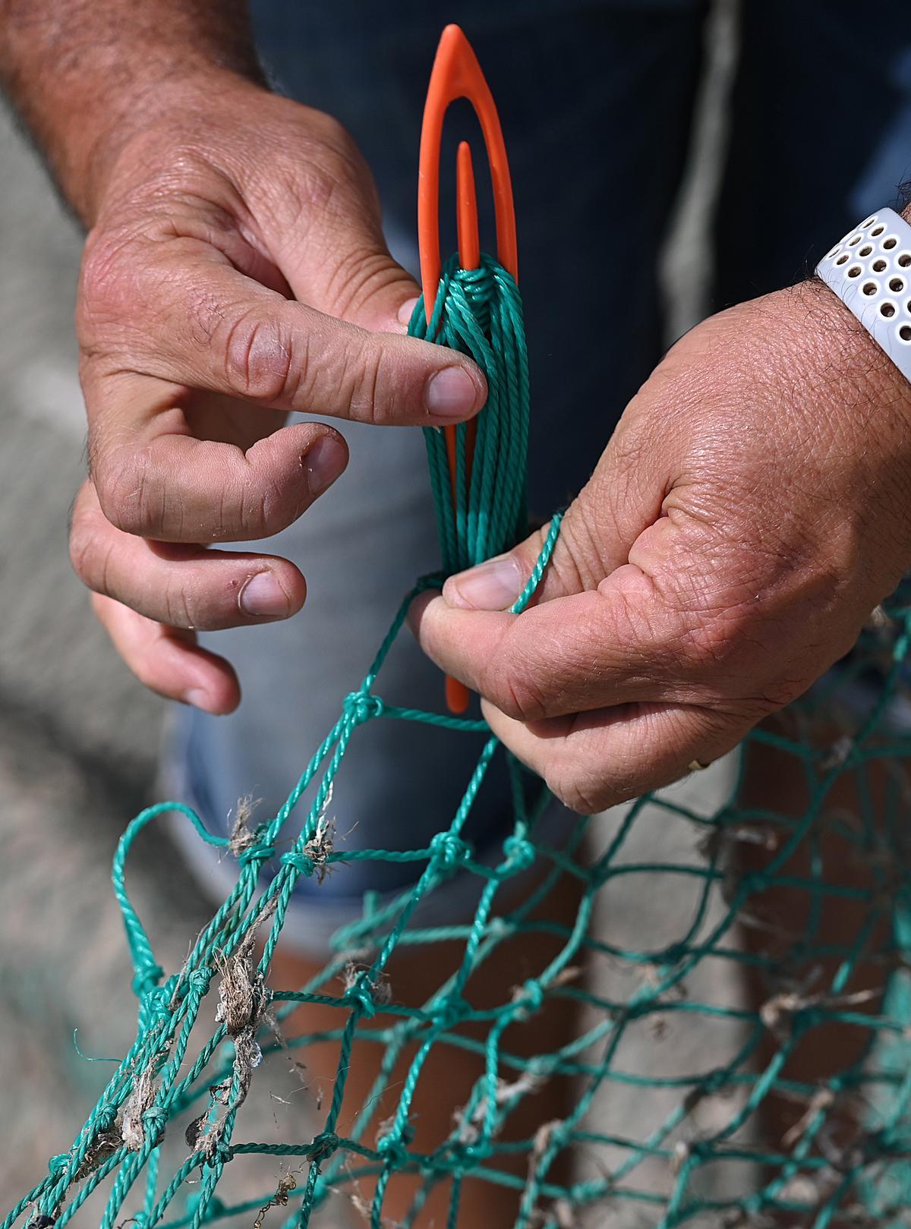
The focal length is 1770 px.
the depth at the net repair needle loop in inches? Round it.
17
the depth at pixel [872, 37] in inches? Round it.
24
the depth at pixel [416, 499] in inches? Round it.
25
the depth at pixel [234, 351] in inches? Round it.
17
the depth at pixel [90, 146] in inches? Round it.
22
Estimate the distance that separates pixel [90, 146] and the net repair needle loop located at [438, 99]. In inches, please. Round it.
6
